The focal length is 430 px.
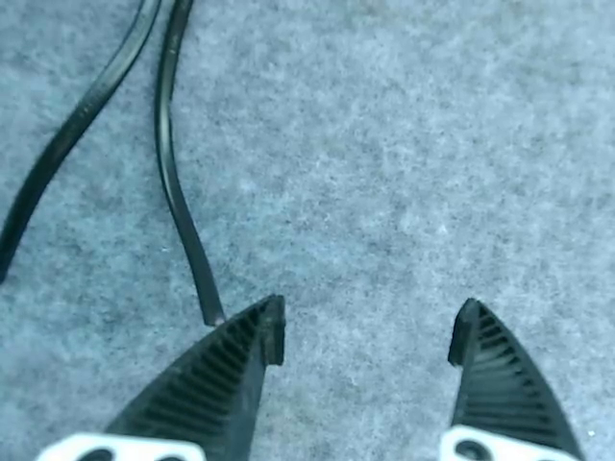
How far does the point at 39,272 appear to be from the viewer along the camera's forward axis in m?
0.13

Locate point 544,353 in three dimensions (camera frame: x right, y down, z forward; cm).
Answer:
(7.3, 4.0, 14.1)

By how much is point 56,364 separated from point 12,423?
22 mm

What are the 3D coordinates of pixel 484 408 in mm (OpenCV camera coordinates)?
(31, 33, 82)

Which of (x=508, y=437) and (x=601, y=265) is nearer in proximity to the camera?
(x=508, y=437)

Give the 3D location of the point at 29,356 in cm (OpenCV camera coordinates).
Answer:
(-8.7, 3.8, 13.0)

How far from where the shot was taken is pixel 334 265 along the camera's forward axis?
13.8 cm

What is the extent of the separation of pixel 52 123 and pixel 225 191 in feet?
0.18

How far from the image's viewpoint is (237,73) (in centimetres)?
13.8

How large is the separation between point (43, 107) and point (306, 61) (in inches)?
3.23

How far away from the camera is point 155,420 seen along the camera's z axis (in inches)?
3.17

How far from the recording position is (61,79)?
0.13 meters

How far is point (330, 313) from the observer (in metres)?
0.14

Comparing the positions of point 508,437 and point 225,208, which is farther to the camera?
point 225,208

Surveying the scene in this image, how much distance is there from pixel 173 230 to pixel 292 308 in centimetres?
4.4

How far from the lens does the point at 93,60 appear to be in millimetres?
135

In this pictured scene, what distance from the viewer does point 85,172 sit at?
0.13m

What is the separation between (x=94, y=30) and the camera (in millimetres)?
135

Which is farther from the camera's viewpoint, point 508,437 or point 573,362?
point 573,362

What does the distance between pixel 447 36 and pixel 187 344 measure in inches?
5.10

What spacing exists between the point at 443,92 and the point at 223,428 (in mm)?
118
